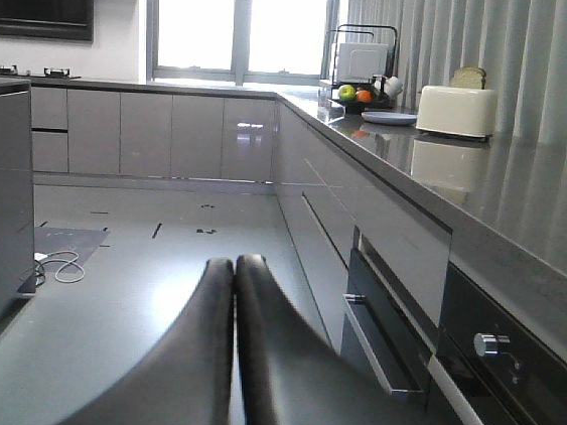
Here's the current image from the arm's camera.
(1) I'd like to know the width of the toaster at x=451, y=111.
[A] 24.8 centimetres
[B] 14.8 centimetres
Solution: [B]
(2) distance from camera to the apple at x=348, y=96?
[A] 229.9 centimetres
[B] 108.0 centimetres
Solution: [A]
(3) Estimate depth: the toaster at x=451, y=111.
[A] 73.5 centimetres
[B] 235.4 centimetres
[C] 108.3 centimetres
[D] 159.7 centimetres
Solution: [D]
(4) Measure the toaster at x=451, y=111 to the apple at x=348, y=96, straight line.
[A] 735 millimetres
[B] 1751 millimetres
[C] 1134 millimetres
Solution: [A]
